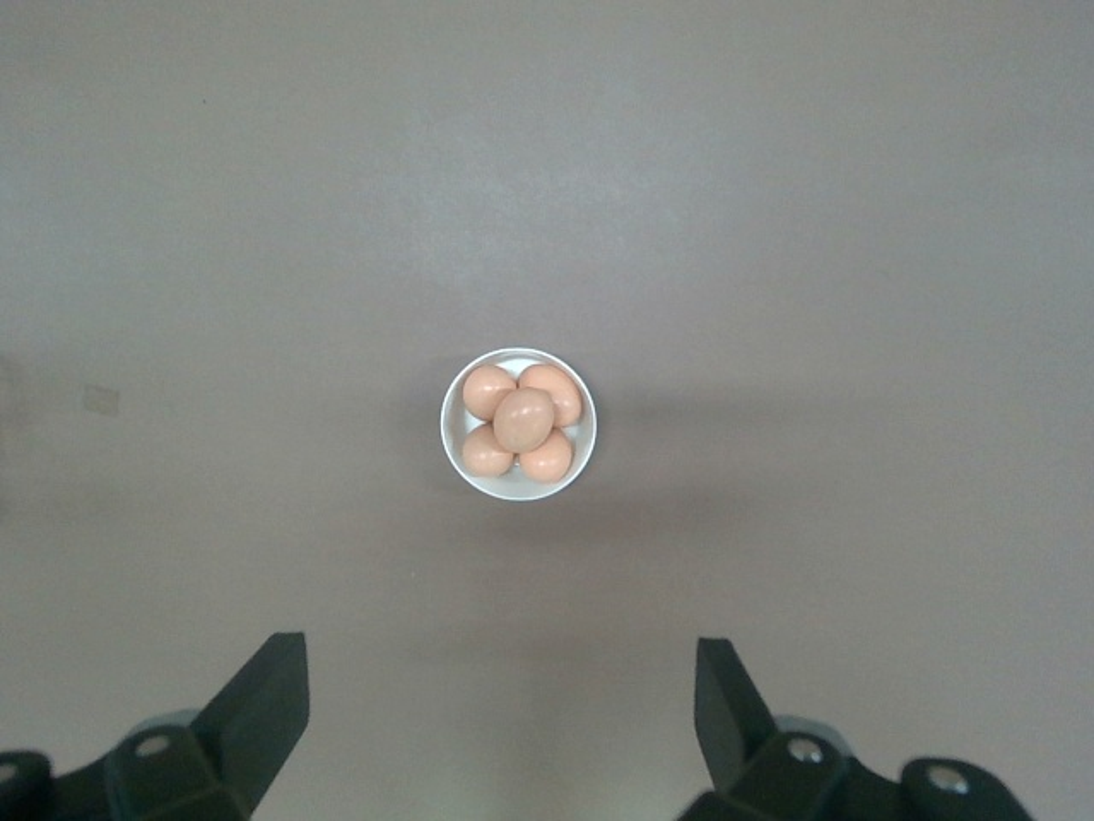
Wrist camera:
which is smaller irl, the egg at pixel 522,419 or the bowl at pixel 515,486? the egg
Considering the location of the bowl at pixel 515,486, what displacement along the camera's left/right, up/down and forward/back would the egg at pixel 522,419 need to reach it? left: 1 centimetre, down: 5 centimetres and forward: 2 centimetres
